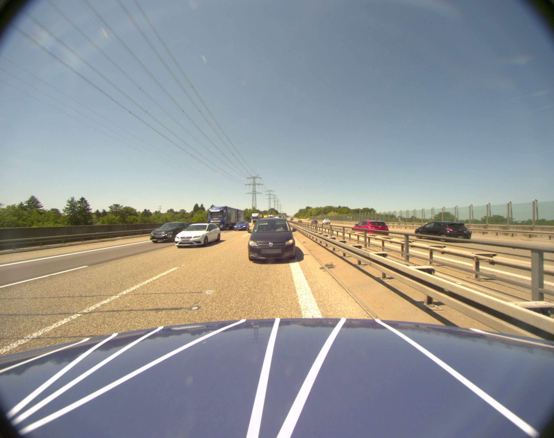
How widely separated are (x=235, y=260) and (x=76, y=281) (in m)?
4.84

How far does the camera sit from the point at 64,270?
711 centimetres

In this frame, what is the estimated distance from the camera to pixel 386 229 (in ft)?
43.3

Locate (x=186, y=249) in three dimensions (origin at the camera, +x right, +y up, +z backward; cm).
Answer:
(-561, -171, -1191)

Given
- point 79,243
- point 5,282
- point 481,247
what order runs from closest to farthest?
1. point 5,282
2. point 481,247
3. point 79,243

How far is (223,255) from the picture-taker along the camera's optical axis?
9.47 metres

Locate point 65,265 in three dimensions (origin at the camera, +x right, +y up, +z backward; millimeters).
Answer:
(-8733, -1835, -7977)

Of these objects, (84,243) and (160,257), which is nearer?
(160,257)

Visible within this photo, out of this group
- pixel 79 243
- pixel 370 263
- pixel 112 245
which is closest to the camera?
pixel 370 263

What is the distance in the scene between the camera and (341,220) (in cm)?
7550

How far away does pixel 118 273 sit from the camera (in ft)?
21.7

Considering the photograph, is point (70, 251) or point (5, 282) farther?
point (70, 251)

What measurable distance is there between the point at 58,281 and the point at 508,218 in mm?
33721

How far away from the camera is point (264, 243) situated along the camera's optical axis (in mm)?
6639

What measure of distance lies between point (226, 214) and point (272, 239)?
975 inches

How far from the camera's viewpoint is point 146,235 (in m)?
22.8

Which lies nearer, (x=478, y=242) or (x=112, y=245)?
(x=478, y=242)

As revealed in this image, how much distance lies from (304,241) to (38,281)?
39.1 feet

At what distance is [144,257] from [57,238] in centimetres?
984

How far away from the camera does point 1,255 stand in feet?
35.4

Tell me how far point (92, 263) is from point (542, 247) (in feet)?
84.2

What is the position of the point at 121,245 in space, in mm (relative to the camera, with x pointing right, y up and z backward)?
(-11690, -1828, -14536)

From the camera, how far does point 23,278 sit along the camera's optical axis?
621 cm
